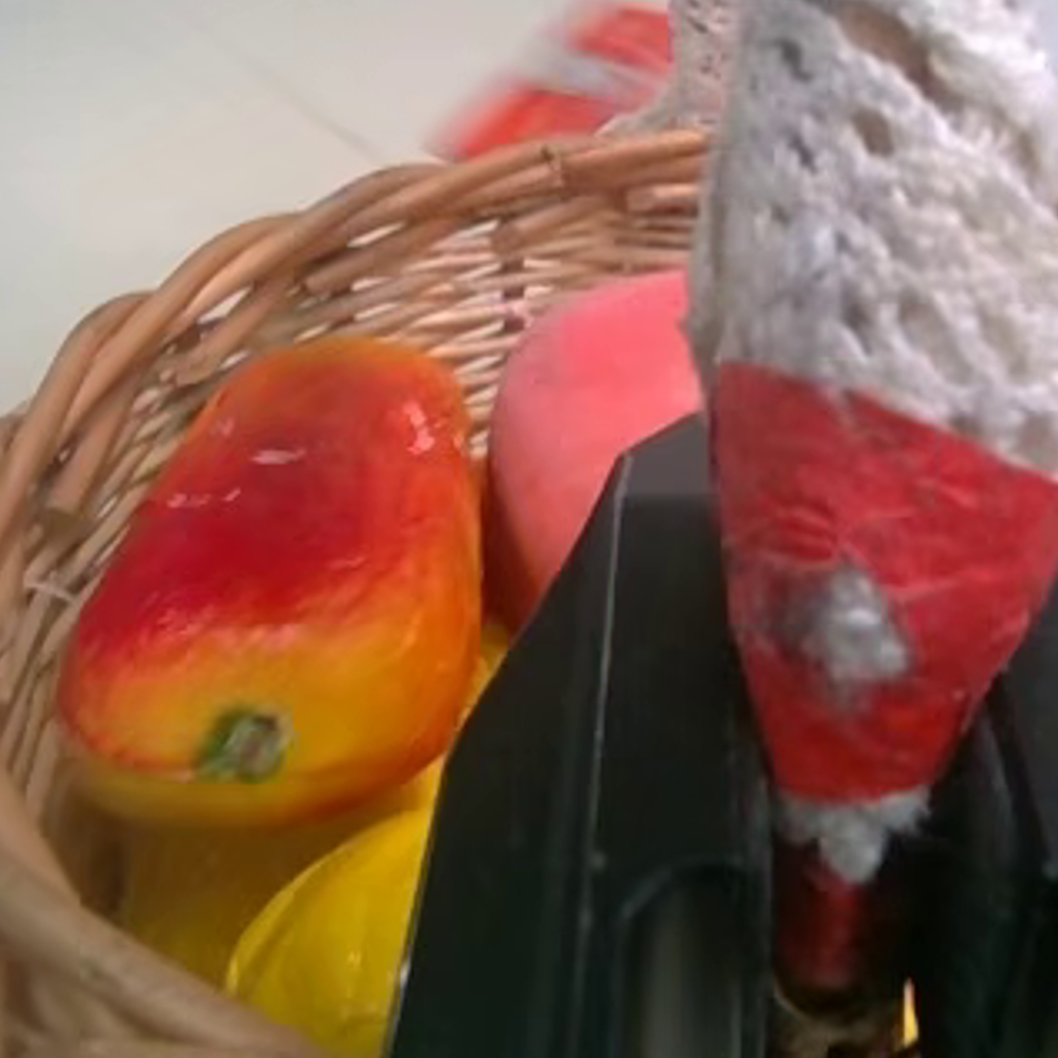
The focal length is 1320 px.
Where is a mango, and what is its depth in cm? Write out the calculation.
Pixel: (272, 649)
Opposite edges: (101, 580), (478, 580)
Apparent size = 478 - 101 = 377 px
Actual size ≈ 4.6 cm
Distance from the camera = focal length · actual size / apparent size = 1320 · 4.6 / 377 = 16.1 cm
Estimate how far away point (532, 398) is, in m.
0.192
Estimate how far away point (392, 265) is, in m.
0.234
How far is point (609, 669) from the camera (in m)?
0.063
